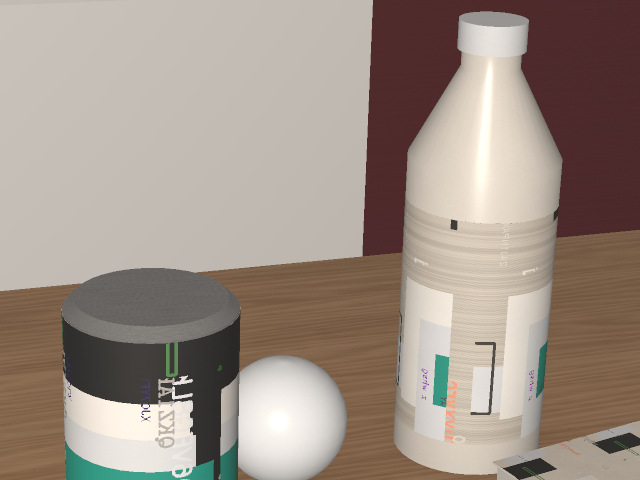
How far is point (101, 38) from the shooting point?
60.45 inches

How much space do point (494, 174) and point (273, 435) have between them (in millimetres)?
145

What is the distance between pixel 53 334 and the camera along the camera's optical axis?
89.4 cm

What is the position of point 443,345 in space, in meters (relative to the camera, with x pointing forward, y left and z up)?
(0.742, -0.054, -0.046)

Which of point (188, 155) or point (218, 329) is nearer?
point (218, 329)

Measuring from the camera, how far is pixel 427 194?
72.7 cm

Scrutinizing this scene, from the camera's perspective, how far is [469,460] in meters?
0.757

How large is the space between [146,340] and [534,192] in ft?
0.673

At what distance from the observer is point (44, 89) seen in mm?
1534

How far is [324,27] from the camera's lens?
160.5 centimetres

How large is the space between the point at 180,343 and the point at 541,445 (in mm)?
252

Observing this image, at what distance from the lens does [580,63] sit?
3.375 m

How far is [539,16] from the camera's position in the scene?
3309 mm

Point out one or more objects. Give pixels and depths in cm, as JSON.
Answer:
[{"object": "ball", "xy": [288, 419], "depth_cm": 71.4}]

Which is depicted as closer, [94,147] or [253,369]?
[253,369]

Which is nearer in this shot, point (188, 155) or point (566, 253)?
point (566, 253)

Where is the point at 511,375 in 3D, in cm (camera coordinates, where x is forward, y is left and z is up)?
(74.7, -8.5, -6.0)

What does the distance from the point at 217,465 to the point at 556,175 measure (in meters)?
0.207
